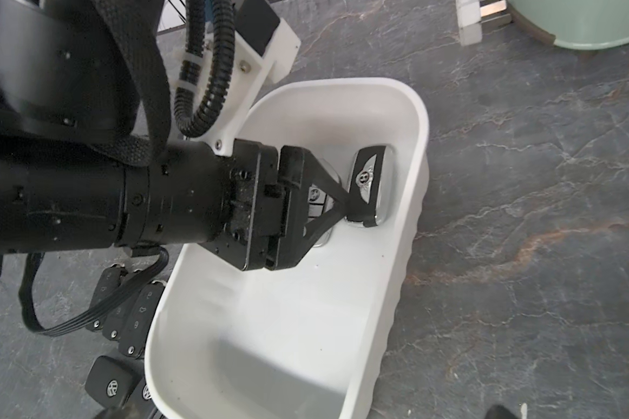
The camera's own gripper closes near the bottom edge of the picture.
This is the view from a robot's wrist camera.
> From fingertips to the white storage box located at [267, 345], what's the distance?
7.8 inches.
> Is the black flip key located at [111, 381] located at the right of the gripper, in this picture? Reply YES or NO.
NO.
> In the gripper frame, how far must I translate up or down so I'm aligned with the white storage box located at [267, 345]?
Down: 5.1 inches.
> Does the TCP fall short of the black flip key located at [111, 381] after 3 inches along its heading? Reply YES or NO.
YES.
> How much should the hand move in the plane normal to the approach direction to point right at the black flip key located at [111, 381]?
Left: 6.9 inches, then down: 7.5 inches.
